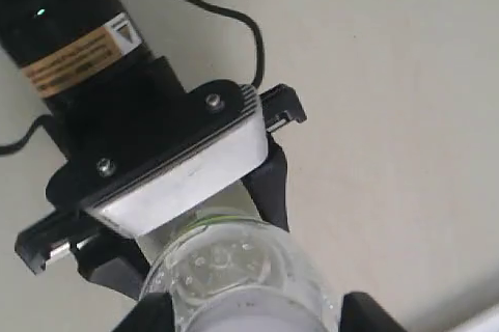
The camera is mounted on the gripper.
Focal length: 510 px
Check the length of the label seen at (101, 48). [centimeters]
Somewhere around 5.2 centimeters.
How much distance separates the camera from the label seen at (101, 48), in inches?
Somewhere near 8.9 inches.
